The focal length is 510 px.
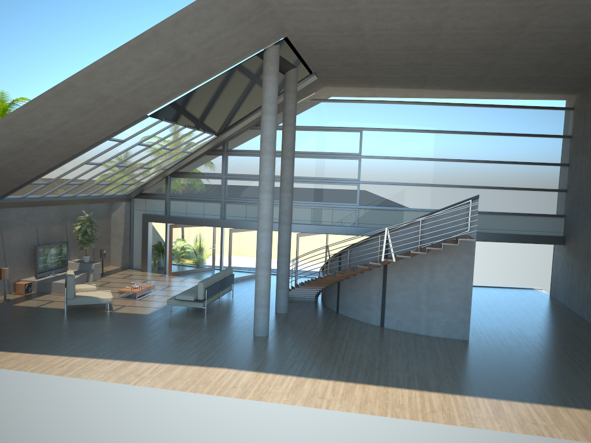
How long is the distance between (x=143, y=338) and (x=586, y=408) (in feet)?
29.9

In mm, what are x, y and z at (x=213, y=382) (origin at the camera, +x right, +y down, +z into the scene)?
(-1509, 2981, 9458)

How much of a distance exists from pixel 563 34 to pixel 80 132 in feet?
35.4

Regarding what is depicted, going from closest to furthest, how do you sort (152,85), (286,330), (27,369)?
(27,369)
(152,85)
(286,330)

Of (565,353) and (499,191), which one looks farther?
(499,191)

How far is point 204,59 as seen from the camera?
1095 centimetres

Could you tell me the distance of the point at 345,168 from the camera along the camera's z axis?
59.4 feet

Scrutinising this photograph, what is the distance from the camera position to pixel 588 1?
352 inches

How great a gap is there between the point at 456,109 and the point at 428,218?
769cm

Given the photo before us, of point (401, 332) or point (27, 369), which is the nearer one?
point (27, 369)

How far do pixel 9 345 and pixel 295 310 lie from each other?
7346 millimetres

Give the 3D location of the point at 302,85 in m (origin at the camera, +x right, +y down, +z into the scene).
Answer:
(0.23, -4.25, 16.02)

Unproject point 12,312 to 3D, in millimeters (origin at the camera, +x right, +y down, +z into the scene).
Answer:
(-7522, 2415, 13599)

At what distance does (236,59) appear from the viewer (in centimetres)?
1176

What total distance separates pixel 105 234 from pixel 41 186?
6.76 m

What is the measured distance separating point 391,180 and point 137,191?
9.58 meters

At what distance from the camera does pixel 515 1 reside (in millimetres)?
9091

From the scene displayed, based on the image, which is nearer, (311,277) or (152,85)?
(152,85)

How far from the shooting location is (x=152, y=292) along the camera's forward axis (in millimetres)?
16483

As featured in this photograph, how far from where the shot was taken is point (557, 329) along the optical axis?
14.2 metres

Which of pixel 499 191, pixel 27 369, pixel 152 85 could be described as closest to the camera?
pixel 27 369

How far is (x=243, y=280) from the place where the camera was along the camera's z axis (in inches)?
757

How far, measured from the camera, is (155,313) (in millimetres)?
14077
